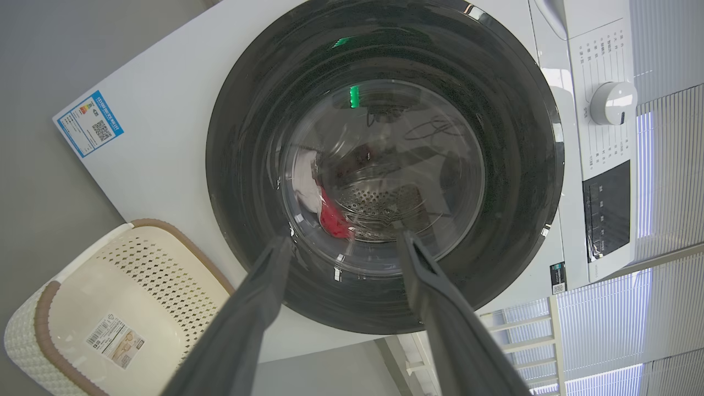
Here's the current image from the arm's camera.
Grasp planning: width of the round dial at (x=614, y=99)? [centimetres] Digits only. 5.7
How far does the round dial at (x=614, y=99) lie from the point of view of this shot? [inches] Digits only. 12.3
